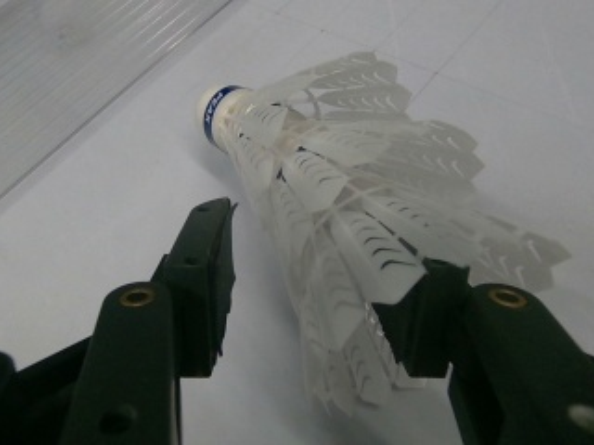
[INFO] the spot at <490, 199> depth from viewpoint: 139 millimeters.
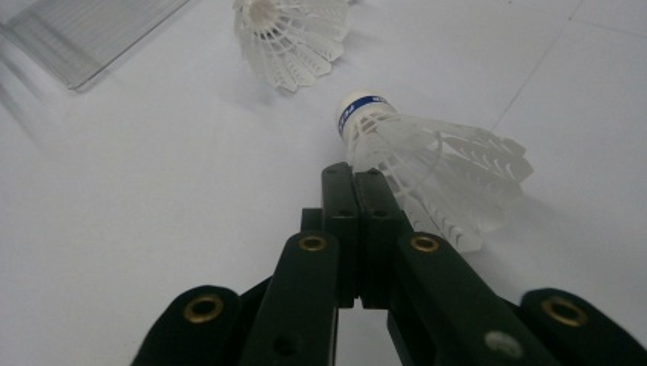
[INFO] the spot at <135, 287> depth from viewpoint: 153 millimeters.
